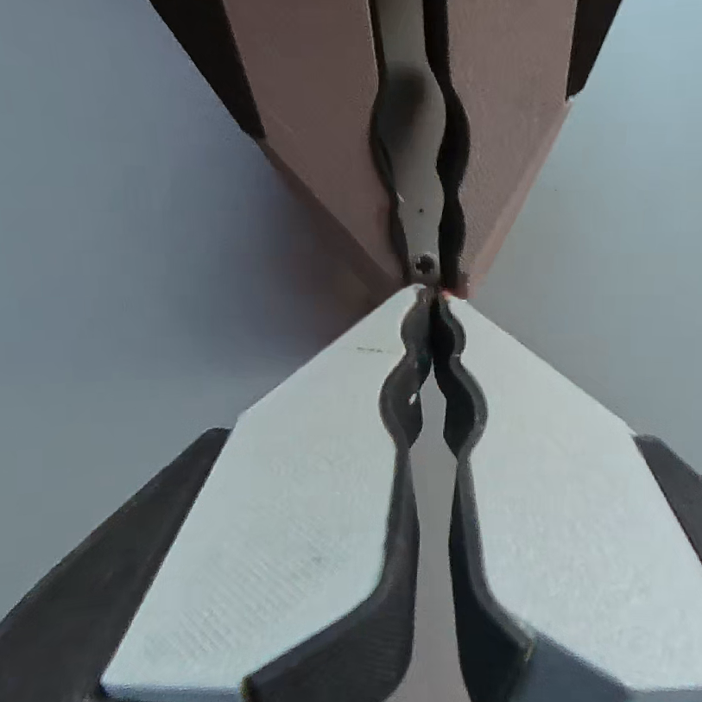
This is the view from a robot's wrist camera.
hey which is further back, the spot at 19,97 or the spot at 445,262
the spot at 19,97

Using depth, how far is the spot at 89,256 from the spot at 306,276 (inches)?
about 2.3 inches

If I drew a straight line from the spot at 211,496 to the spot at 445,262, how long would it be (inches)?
about 3.8 inches

